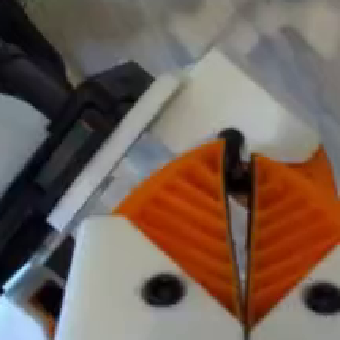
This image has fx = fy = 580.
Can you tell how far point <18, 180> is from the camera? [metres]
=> Point <18, 180> sits about 0.212m away.
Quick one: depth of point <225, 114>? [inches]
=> Roughly 7.8in from the viewpoint.
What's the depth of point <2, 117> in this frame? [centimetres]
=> It's 19.4cm away.
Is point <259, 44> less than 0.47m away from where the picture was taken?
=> Yes
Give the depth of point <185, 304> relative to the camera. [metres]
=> Close to 0.130m.
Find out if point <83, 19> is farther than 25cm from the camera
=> Yes
